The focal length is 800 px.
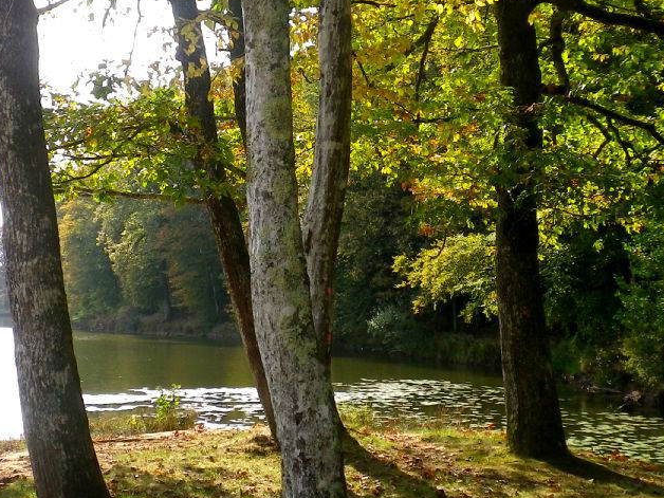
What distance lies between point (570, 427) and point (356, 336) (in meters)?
20.0

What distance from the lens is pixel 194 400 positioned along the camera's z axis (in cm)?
2036

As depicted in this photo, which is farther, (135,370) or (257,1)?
(135,370)

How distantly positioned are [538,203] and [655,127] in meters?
2.05

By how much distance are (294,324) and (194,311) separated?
4718 cm

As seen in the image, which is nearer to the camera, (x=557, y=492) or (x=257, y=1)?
(x=257, y=1)

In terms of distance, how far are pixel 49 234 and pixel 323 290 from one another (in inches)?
97.3

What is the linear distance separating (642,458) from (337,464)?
9845 mm

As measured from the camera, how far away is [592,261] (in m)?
25.3

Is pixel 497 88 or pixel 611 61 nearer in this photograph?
pixel 497 88

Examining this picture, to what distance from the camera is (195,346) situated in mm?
41059

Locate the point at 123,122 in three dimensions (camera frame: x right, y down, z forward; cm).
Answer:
(-235, -142, 872)

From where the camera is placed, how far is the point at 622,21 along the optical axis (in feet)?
27.6

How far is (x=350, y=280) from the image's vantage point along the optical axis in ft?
116

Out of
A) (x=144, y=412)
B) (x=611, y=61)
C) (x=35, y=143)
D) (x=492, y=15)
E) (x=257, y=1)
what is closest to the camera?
(x=257, y=1)

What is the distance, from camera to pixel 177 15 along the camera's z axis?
9.65 m

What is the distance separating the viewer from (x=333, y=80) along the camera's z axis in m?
5.27

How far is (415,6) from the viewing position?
35.0 ft

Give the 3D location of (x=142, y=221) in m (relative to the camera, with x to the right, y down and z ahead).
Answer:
(-11.48, -1.65, 47.34)

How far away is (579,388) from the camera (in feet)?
75.6

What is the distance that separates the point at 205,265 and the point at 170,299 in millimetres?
5630

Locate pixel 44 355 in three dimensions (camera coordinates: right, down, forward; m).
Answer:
(-2.25, 0.84, 6.16)

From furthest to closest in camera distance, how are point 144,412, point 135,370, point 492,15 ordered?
point 135,370
point 144,412
point 492,15
